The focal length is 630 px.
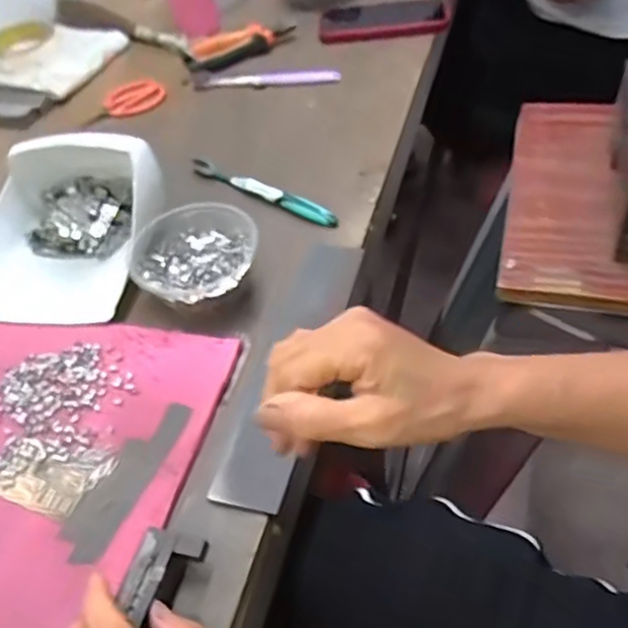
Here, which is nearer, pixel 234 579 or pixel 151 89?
pixel 234 579

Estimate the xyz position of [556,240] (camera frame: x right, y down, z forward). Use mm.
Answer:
(224, -68, 588)

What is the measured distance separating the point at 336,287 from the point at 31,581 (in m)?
0.294

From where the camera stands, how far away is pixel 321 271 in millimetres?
505

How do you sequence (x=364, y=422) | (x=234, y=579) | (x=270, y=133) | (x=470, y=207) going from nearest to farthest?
(x=364, y=422)
(x=234, y=579)
(x=270, y=133)
(x=470, y=207)

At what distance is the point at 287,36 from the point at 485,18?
382 mm

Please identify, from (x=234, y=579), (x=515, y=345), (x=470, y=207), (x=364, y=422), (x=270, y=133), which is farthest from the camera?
(x=470, y=207)

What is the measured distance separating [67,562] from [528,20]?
1.053 metres

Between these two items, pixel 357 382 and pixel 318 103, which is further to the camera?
pixel 318 103

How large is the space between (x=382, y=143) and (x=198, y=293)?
0.978 feet

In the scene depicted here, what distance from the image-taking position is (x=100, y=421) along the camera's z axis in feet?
1.490

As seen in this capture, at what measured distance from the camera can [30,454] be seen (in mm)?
442

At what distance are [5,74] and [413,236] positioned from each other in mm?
925

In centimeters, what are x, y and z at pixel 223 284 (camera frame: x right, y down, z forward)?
(-7.2, -2.4, 50.1)

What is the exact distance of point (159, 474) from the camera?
426 mm

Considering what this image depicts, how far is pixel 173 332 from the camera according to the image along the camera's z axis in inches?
19.92

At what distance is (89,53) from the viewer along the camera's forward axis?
84.8 cm

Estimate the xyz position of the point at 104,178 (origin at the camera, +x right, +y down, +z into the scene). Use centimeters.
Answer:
(-20.6, -13.3, 61.7)

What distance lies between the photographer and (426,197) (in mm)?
1507

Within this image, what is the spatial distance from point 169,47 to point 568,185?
0.557 m

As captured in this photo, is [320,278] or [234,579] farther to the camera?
[320,278]

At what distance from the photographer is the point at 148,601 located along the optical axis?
0.353m

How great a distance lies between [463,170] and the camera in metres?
1.529
